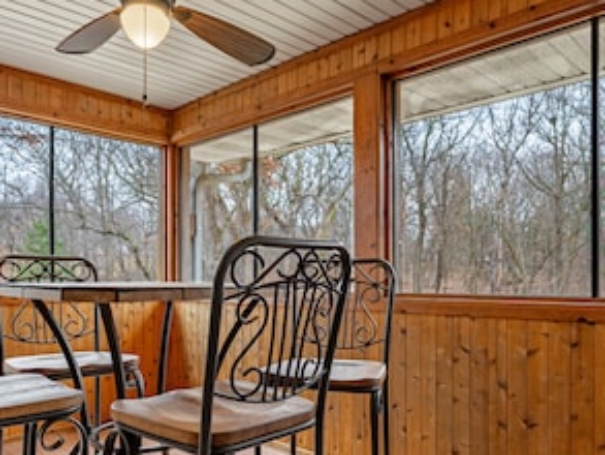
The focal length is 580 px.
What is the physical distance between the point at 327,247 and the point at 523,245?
4.77 ft

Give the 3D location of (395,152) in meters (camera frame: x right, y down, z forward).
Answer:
(0.52, -0.40, 3.19)

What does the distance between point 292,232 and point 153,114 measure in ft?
5.63

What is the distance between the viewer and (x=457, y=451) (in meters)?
2.61

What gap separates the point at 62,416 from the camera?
1.72 m

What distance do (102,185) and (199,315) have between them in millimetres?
1226

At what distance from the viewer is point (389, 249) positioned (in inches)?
122

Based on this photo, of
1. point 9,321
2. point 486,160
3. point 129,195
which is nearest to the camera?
point 486,160

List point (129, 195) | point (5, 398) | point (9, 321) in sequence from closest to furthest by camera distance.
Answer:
point (5, 398) < point (9, 321) < point (129, 195)

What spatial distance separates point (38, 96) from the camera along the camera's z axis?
13.6 feet

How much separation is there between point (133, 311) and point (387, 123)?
97.7 inches

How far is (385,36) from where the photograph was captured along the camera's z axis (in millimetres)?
3256

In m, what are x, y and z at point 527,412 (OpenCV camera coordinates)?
(0.98, 0.80, 2.38)

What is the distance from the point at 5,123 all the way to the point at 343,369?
3.06 meters

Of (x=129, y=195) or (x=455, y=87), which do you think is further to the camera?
(x=129, y=195)

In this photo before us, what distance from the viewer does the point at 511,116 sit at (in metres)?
2.74

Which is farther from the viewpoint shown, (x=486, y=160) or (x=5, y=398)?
(x=486, y=160)

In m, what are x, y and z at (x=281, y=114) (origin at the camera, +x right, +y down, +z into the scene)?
(-0.12, -0.72, 3.96)

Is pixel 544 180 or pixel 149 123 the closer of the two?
pixel 544 180

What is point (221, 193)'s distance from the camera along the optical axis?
449cm

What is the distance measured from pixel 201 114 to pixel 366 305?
225 centimetres

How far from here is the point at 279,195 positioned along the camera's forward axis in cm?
398

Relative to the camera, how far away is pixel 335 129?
3628mm
